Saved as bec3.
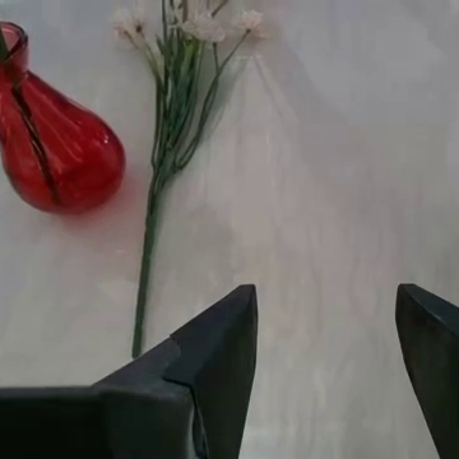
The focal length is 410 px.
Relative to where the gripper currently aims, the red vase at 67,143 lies 5.3 inches left and 1.0 inches up.
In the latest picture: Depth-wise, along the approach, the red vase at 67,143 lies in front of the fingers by 5.4 inches.
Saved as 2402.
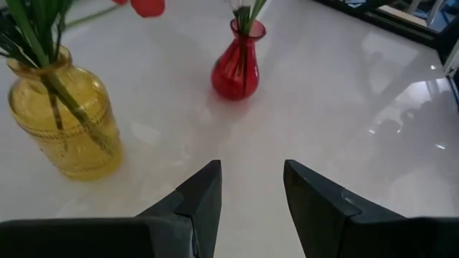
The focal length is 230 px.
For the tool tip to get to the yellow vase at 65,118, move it 5.3 inches left, 0.2 inches up and 2.7 inches forward.
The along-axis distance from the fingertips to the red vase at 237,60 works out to 8.5 inches.
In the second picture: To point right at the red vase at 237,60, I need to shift 0.1 inches left and 1.5 inches up.
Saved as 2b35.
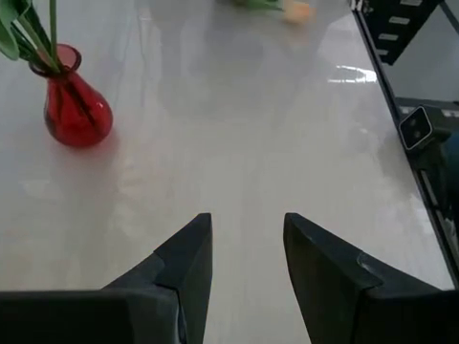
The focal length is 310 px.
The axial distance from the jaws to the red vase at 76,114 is 8.6 inches.
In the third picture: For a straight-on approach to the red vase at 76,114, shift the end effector 6.2 inches left and 0.3 inches up.
